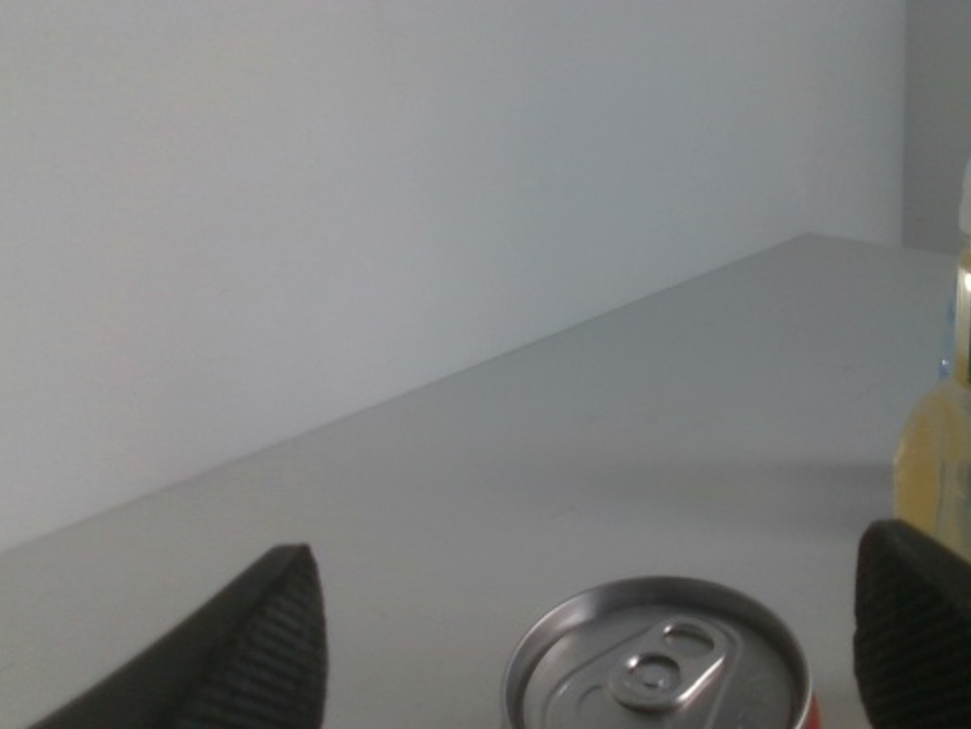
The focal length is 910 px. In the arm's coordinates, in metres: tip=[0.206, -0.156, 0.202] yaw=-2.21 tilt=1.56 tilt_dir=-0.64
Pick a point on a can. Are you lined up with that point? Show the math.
Can: pixel (660, 651)
Where the gripper would land if lowered straight down: below the image
Gap right in the image ≈ 0.010 m
Gap up in the image ≈ 0.036 m
Image right, in the arm's axes = (cos(yaw), sin(yaw)) = (cos(-2.21), sin(-2.21)) = (-0.597, -0.803)
Image up, in the arm's axes = (-sin(yaw), cos(yaw)) = (0.803, -0.597)
Move = gap right * image right + gap up * image up = 0.010 * (-0.597, -0.803) + 0.036 * (0.803, -0.597) = (0.023, -0.030) m
Target = tip + move = (0.206, -0.156) + (0.023, -0.030) = (0.229, -0.186) m
Distance to move = sqrt(0.023^2 + (-0.030)^2) = 0.038 m
Lined up (within 0.02 m)? 0.038 >= 0.02, so no
